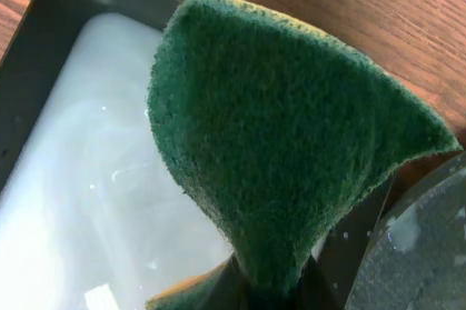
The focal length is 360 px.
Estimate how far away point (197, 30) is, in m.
0.08
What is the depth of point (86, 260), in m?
0.19
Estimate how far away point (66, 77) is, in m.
0.19
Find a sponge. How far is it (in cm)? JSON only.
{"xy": [279, 149], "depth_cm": 7.6}
